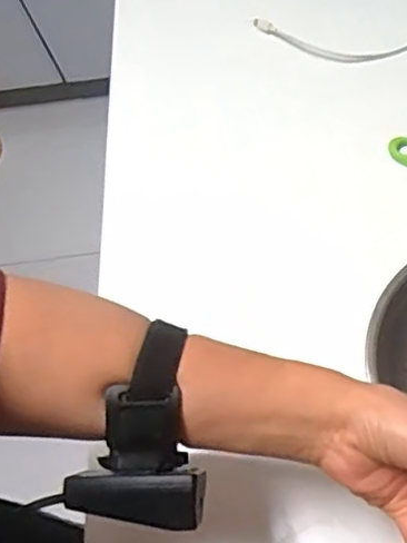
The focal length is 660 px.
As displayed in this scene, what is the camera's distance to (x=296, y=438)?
35.6cm

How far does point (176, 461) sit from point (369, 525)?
18.2cm

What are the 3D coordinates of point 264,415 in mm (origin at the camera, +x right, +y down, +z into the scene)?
(33, 75, 351)

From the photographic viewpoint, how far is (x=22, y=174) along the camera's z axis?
189.9 centimetres

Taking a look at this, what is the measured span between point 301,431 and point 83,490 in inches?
4.66

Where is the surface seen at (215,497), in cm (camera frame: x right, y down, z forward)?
(1.2, 17.1, 52.3)

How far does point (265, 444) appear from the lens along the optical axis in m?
0.359

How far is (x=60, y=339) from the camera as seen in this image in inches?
13.30

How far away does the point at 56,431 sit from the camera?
0.353 metres

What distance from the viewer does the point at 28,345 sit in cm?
33.2

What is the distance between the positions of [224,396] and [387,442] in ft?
0.287

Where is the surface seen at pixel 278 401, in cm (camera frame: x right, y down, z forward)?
(4.1, 6.8, 35.2)

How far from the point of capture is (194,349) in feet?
1.170

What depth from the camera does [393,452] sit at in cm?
33.6

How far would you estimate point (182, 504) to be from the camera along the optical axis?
362mm
